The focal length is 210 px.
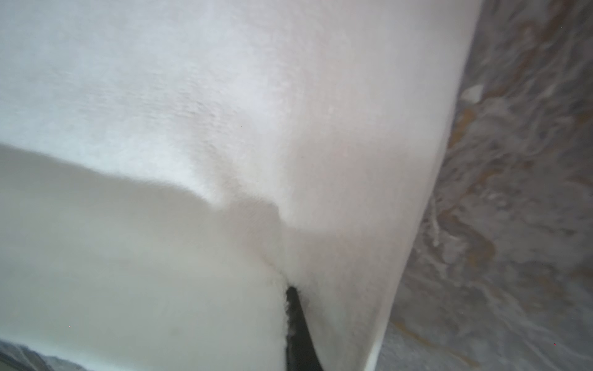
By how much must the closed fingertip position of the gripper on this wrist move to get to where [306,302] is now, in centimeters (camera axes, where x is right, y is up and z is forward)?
(1.2, 0.0, -0.1)

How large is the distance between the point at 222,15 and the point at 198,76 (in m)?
0.020

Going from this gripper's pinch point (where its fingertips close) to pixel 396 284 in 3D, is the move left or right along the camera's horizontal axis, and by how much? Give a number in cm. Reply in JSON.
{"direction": "right", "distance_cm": 5.1}

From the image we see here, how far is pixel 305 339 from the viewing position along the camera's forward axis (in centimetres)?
6.4

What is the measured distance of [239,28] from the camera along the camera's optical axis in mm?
68

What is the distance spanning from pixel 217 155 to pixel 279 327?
6.1 centimetres

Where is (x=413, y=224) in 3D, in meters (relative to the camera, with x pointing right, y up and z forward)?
(0.053, -0.016, 0.084)

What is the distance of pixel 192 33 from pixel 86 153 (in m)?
0.067

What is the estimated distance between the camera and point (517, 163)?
73 millimetres

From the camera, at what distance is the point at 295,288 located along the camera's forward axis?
0.291 feet

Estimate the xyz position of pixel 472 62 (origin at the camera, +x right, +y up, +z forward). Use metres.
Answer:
(0.064, 0.038, 0.070)

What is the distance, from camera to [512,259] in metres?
0.080

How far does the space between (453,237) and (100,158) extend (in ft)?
0.485

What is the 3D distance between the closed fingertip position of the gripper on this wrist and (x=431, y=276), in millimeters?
66

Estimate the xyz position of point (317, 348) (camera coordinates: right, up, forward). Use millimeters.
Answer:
(16, -72, 95)

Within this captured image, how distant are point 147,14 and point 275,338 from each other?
11.3 centimetres

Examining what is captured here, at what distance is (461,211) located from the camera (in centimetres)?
8.0

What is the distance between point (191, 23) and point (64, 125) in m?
0.070

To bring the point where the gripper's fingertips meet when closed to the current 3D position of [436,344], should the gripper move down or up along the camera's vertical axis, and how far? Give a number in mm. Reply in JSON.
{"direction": "down", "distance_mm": 18}

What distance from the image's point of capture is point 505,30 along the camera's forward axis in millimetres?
66

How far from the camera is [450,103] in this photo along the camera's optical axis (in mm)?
73

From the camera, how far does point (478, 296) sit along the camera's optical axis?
0.085 m
